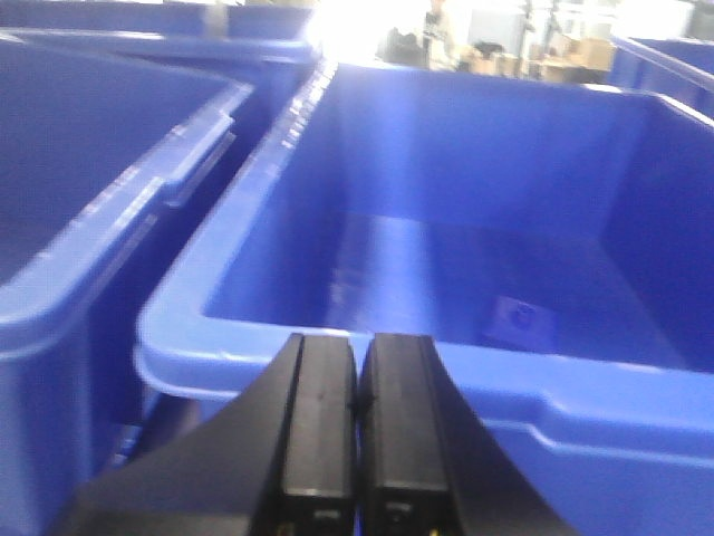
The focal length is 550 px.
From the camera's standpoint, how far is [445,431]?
83 mm

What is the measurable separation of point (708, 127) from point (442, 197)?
0.250 metres

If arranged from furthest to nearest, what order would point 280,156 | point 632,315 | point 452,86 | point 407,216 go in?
point 407,216, point 452,86, point 632,315, point 280,156

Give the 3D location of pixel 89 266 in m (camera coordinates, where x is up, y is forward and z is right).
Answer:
(-0.007, 0.194, -0.088)

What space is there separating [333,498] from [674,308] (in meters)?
0.477

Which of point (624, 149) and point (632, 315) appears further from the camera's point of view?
point (624, 149)

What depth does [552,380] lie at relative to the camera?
0.156 metres

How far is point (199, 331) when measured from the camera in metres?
0.164

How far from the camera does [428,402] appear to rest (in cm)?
9.1

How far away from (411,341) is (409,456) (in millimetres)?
37

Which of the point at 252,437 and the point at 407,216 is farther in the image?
the point at 407,216

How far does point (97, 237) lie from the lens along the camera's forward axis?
209mm

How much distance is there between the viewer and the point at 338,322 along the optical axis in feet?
1.471

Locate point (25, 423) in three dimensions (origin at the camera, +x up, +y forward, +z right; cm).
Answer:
(-6.0, 18.7, -10.6)

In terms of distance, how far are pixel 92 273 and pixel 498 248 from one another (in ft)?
1.519

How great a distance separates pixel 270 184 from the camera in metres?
0.264

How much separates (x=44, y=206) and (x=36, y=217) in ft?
0.049

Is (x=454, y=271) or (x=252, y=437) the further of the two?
(x=454, y=271)

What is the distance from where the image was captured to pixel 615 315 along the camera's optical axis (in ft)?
1.612

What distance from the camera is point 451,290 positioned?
1.655ft

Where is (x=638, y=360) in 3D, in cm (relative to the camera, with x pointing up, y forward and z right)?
(-9.0, 43.8, 23.4)

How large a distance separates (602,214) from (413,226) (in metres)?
0.205

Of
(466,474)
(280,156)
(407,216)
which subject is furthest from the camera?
(407,216)
